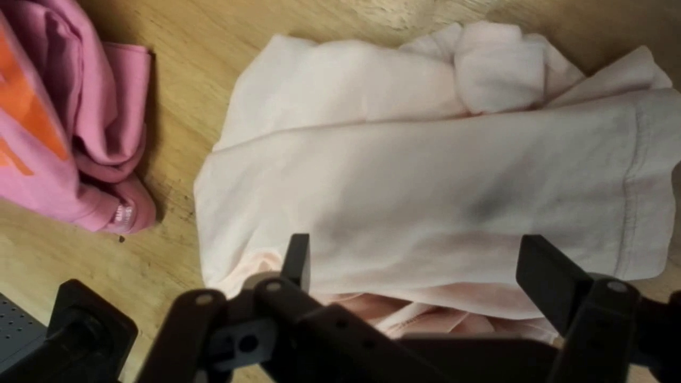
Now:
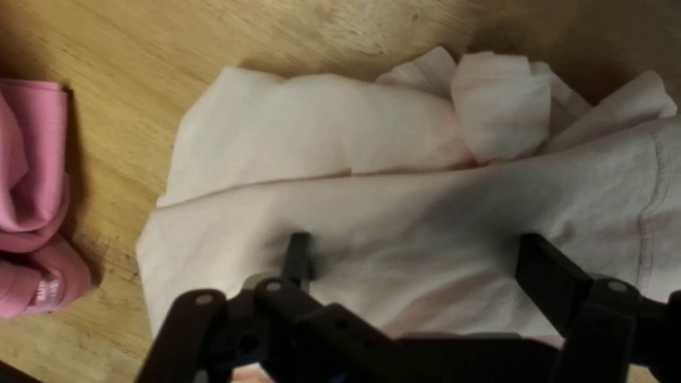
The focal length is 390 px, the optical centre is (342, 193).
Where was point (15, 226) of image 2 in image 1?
[105, 157]
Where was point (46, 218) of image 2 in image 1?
[127, 154]
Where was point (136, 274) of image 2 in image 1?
[191, 213]
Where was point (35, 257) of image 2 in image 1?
[116, 188]
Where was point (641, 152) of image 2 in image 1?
[621, 115]
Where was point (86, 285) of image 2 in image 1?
[152, 218]
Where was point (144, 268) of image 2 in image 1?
[198, 202]
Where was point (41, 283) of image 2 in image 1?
[119, 207]
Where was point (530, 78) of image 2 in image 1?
[521, 44]
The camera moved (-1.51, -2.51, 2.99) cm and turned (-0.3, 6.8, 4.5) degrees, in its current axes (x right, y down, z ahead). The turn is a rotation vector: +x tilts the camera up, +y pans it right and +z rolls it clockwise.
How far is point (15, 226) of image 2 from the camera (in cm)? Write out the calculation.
Same point in image 1: (105, 157)
Lens distortion: small
Corrected for the turn = (105, 157) rotated by (0.3, -6.8, -4.5) degrees = (34, 174)
Disparity in y = 174 − 226 = -52 px
Pixels from centre = 174 − 193 = -19 px
Depth = (focal length × move down − pixels from centre × move ahead) ÷ disparity = (390 × (-2.51) − (-19) × 2.99) ÷ (-52) = (-978.9 − (-56.81)) ÷ (-52) = -922.09 ÷ (-52) = 17.7 cm
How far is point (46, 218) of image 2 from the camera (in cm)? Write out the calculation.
Same point in image 1: (127, 154)
Lens distortion: small
Corrected for the turn = (127, 154) rotated by (0.3, -6.8, -4.5) degrees = (59, 169)
Disparity in y = 169 − 218 = -49 px
Pixels from centre = 169 − 193 = -24 px
Depth = (focal length × move down − pixels from centre × move ahead) ÷ disparity = (390 × (-2.51) − (-24) × 2.99) ÷ (-49) = (-978.9 − (-71.76)) ÷ (-49) = -907.14 ÷ (-49) = 18.5 cm
